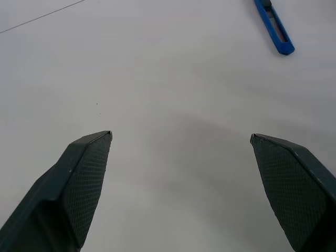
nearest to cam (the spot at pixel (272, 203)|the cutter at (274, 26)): The spot at pixel (272, 203).
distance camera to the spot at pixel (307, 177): 0.062 metres.
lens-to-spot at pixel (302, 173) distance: 0.064 metres.
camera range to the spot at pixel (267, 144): 0.088 metres.
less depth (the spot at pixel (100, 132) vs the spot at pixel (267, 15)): The spot at pixel (100, 132).
